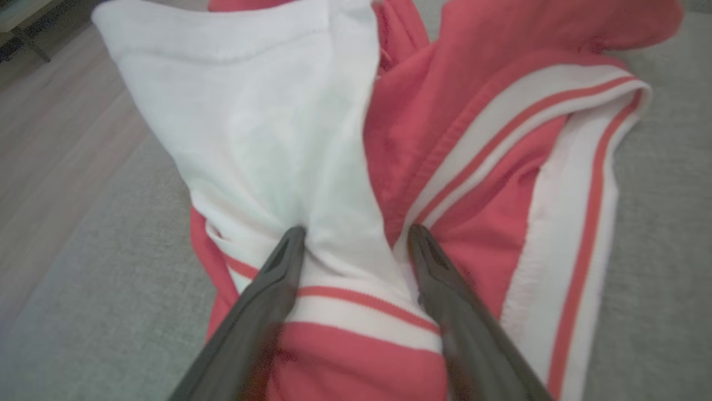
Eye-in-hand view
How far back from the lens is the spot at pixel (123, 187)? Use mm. About 147 mm
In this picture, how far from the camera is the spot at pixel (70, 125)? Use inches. About 31.6 in
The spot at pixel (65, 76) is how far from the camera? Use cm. About 94.8 cm
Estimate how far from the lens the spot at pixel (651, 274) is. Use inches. About 3.1 in
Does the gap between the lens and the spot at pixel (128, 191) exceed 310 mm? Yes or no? No
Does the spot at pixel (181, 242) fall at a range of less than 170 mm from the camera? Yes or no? Yes
